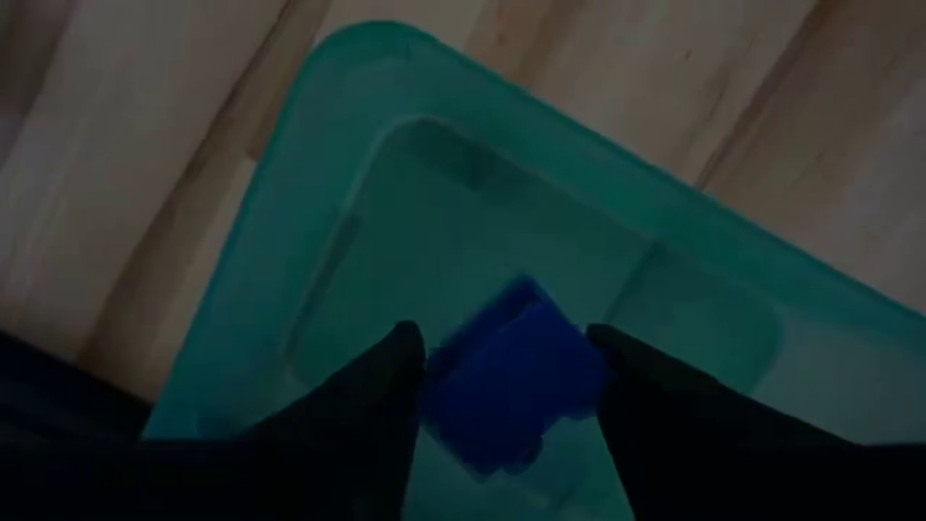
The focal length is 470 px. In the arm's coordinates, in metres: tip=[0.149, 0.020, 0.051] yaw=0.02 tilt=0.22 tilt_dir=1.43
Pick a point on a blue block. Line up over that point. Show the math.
Blue block: pixel (510, 378)
Spot straight below the gripper: (509, 346)
Gap right in the image ≈ -0.003 m
Gap up in the image ≈ 0.002 m
Image right, in the arm's axes = (cos(yaw), sin(yaw)) = (cos(0.02), sin(0.02)) = (1.000, 0.020)
Image up, in the arm's axes = (-sin(yaw), cos(yaw)) = (-0.020, 1.000)
Move = gap right × image right + gap up × image up = -0.003 × (1.000, 0.020) + 0.002 × (-0.020, 1.000) = (-0.003, 0.002) m
Target = tip + move = (0.149, 0.020) + (-0.003, 0.002) = (0.146, 0.022) m
Distance to move = √((-0.003)² + 0.002²) = 0.004 m
Lined up before the move (within 0.02 m)? 0.004 < 0.02, so yes
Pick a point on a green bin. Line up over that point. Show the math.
Green bin: pixel (290, 217)
Spot straight below the gripper: (509, 346)
Gap right in the image ≈ -0.070 m
Gap up in the image ≈ 0.028 m
Image right, in the arm's axes = (cos(yaw), sin(yaw)) = (cos(0.02), sin(0.02)) = (1.000, 0.020)
Image up, in the arm's axes = (-sin(yaw), cos(yaw)) = (-0.020, 1.000)
Move = gap right × image right + gap up × image up = -0.070 × (1.000, 0.020) + 0.028 × (-0.020, 1.000) = (-0.071, 0.027) m
Target = tip + move = (0.149, 0.020) + (-0.071, 0.027) = (0.078, 0.047) m
Distance to move = √((-0.071)² + 0.027²) = 0.076 m
Lined up before the move (within 0.02 m)? 0.076 ≥ 0.02, so no
